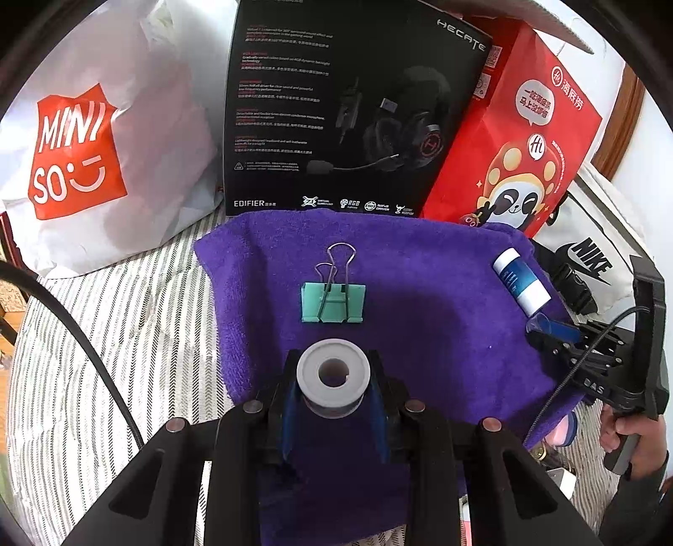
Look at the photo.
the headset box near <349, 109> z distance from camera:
167 millimetres
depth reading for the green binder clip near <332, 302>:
169 millimetres
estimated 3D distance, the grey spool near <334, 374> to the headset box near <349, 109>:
190 millimetres
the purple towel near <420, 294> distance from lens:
210 millimetres
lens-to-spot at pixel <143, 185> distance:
126 millimetres
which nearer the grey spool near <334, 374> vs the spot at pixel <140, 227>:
the grey spool near <334, 374>
